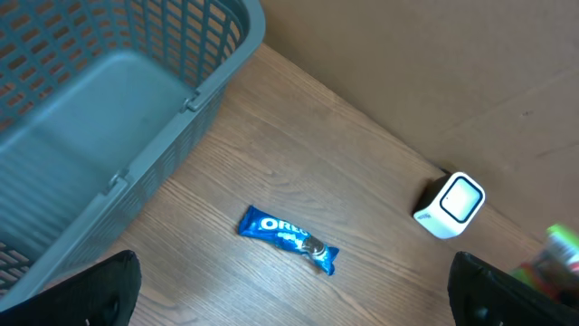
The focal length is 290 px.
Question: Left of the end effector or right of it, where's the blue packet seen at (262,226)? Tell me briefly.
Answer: Left, no doubt.

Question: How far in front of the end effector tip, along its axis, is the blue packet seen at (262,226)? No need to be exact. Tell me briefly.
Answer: 0.34 m in the pointing direction.

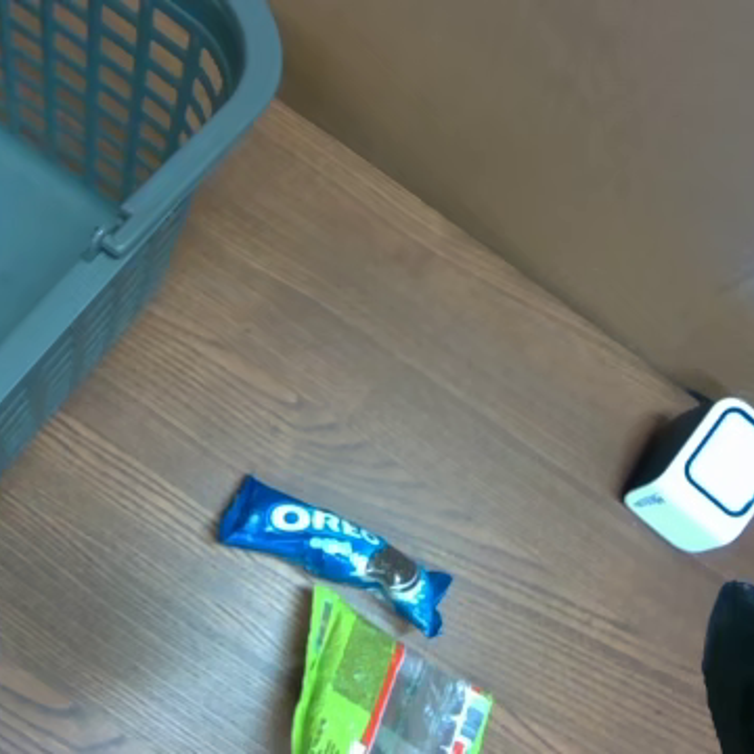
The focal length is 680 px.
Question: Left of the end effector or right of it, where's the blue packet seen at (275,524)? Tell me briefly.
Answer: Left, no doubt.

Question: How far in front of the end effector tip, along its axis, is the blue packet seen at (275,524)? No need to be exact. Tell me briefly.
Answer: 0.34 m in the pointing direction.

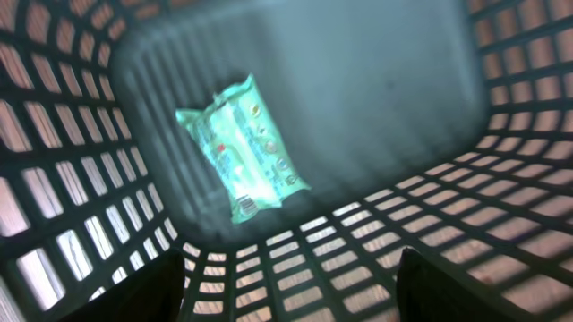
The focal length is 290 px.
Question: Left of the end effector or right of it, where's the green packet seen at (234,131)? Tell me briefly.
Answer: Left, no doubt.

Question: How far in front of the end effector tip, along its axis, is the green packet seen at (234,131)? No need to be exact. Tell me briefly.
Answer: 0.19 m in the pointing direction.

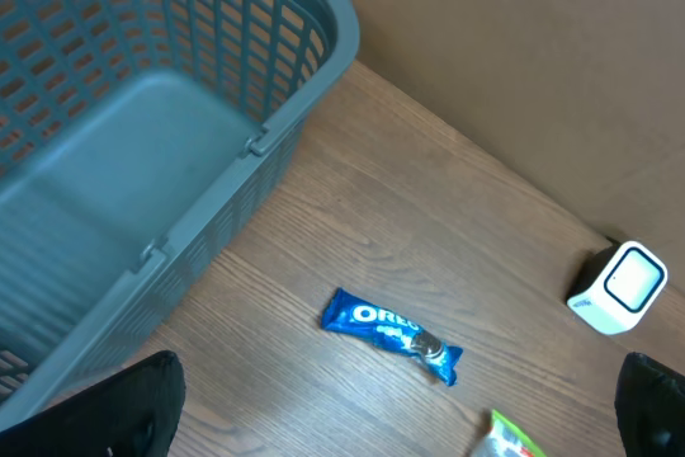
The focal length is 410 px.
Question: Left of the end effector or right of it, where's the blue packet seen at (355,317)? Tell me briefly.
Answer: Left, no doubt.

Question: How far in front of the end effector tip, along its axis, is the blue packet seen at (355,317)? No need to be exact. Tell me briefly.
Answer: 0.34 m in the pointing direction.

